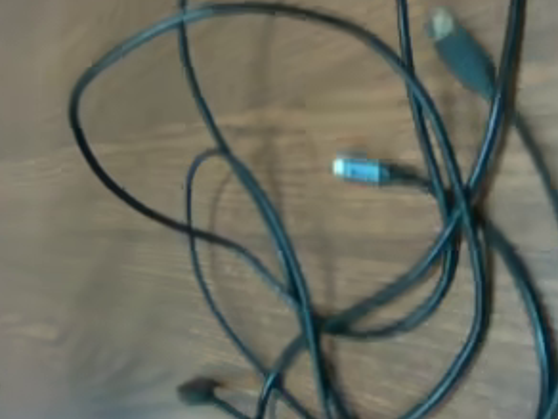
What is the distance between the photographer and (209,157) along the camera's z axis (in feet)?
1.306

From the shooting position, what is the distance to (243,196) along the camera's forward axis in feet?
1.208

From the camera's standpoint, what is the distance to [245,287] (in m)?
0.361

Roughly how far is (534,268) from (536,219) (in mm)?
18

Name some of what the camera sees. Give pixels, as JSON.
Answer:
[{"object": "cables", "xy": [421, 205]}]

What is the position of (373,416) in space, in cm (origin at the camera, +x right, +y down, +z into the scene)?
(4.3, 9.2, 28.3)

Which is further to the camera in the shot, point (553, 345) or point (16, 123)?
point (16, 123)

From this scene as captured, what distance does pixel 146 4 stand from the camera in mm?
484

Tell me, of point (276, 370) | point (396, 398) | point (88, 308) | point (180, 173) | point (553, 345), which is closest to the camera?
point (553, 345)

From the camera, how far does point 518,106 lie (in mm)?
237

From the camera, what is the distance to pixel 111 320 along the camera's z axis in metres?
0.485

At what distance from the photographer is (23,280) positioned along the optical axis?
0.640 m

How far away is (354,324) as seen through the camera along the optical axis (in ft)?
0.969

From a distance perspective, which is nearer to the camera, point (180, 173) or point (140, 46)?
point (180, 173)

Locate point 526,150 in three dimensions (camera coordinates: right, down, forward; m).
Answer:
(0.095, -0.023, 0.233)

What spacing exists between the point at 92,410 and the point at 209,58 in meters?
0.288

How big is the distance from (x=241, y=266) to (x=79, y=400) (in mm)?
240

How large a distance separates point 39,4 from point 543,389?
65.6cm
